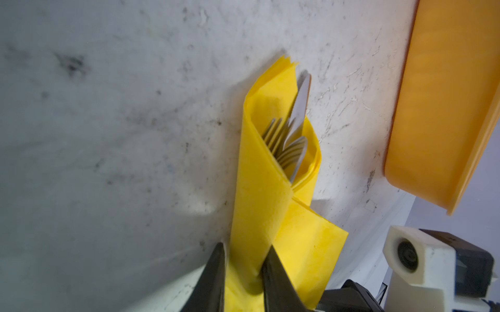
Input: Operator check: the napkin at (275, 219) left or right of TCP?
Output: right
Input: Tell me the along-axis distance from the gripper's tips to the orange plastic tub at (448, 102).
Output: approximately 9.1 cm
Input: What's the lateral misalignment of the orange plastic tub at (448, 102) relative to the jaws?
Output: 17.8 cm right
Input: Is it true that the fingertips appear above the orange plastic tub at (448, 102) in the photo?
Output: no
